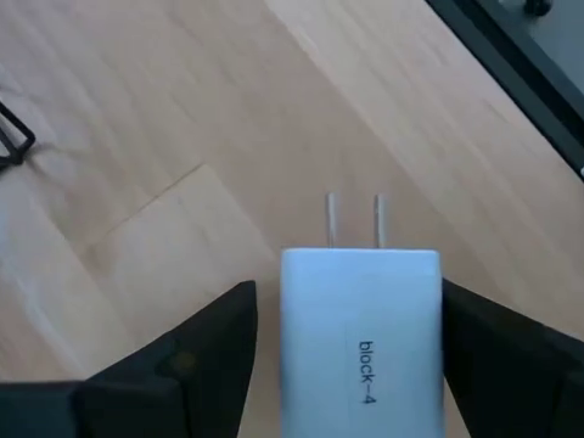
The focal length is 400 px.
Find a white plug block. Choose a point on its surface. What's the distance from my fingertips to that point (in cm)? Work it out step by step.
Where the fingertips would meet: at (339, 291), depth ≈ 11.0 cm
White plug block: at (360, 293), depth ≈ 8.8 cm
Ahead = object depth - fingertip depth = 8.8 - 11.0 = -2.2 cm
Right of the fingertips ≈ 0.3 cm
Down from the fingertips ≈ -0.3 cm
Distance = sqrt(ahead^2 + right^2 + down^2) = sqrt((-2.2)^2 + 0.3^2 + (-0.3)^2) = 2.2 cm
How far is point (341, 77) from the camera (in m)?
0.124
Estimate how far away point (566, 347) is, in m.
0.066
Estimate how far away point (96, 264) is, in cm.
11.3
